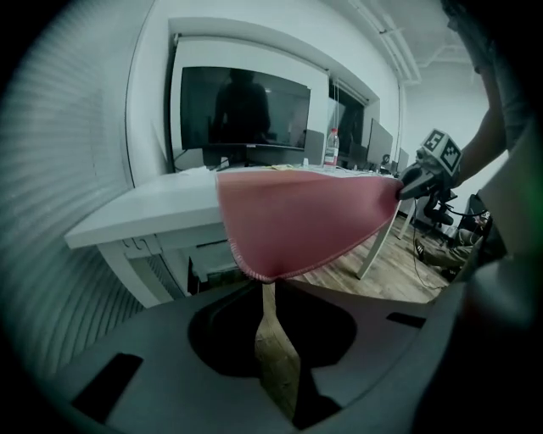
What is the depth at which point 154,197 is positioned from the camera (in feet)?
0.643

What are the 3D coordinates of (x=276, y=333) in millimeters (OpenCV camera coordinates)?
(38, 654, 574)

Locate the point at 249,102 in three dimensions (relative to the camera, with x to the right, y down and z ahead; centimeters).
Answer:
(-8.7, -51.9, 45.5)

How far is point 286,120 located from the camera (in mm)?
555

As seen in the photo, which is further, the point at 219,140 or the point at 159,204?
the point at 219,140

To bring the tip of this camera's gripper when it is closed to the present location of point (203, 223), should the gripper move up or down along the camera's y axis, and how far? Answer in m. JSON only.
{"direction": "up", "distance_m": 0.046}

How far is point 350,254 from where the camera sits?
44.32 inches

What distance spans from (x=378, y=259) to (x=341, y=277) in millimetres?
560

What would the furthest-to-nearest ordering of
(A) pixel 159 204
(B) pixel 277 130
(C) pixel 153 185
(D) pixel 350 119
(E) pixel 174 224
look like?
(D) pixel 350 119
(B) pixel 277 130
(C) pixel 153 185
(A) pixel 159 204
(E) pixel 174 224

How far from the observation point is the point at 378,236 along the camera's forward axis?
699 millimetres

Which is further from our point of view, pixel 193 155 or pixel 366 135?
pixel 366 135

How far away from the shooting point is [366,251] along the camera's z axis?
1159 mm

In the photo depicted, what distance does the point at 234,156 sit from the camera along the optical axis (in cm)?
64.6

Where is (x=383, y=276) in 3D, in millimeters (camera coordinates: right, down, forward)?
(1002, 523, 849)

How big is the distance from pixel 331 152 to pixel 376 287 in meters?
1.055

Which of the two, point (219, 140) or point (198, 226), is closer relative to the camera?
point (198, 226)

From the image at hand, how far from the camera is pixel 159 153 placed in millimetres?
556

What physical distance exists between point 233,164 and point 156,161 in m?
0.430

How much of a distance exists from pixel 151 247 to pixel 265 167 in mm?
587

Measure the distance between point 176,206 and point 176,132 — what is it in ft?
2.693

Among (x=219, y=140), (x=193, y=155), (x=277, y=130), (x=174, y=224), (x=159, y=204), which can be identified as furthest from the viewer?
(x=193, y=155)

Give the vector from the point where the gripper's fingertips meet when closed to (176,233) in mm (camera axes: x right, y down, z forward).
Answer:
(-150, -29, 62)

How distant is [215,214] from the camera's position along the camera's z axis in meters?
0.161

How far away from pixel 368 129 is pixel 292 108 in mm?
1565

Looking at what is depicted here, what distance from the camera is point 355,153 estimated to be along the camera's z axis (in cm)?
98.4

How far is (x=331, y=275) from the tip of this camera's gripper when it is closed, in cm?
103.5

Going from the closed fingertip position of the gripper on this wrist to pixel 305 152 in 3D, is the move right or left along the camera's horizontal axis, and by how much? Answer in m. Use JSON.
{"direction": "right", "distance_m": 0.246}
